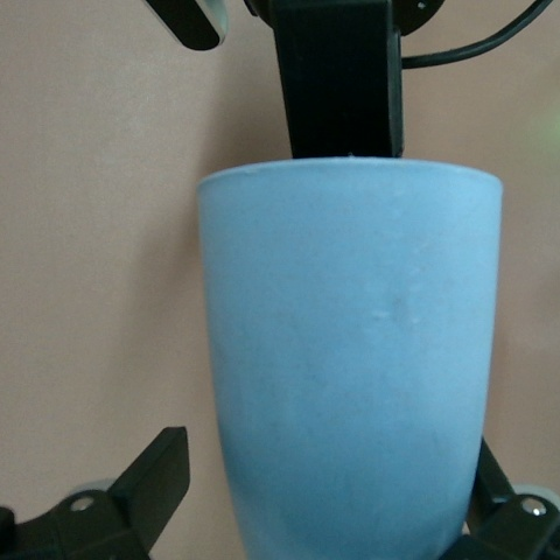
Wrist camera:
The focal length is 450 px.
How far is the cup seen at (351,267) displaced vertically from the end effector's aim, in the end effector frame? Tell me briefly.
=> Target offset 7.2 centimetres up.
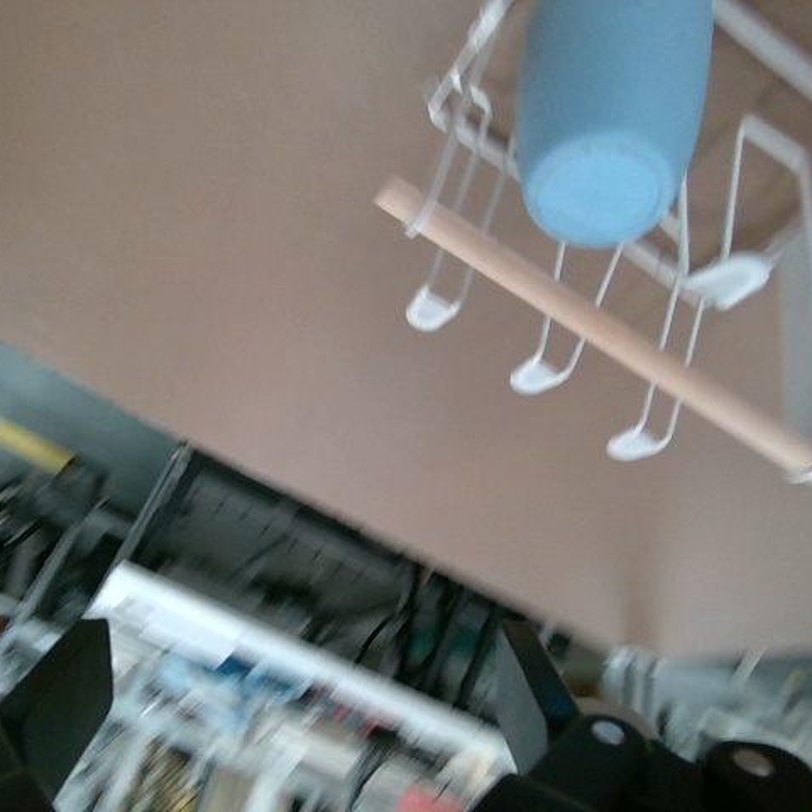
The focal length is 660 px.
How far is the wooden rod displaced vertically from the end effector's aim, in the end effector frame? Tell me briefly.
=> Target offset 12.5 centimetres up.
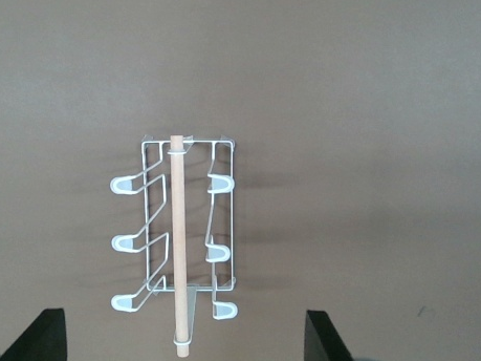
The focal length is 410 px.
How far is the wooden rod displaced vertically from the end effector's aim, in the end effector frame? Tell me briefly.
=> Target offset 8.1 centimetres up.
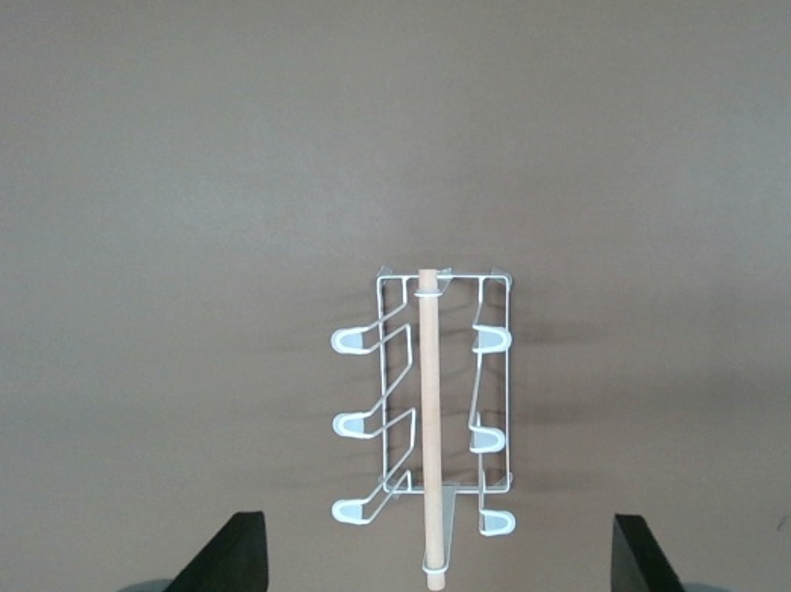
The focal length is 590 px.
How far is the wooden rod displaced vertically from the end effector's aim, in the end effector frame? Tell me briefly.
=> Target offset 7.6 centimetres up.
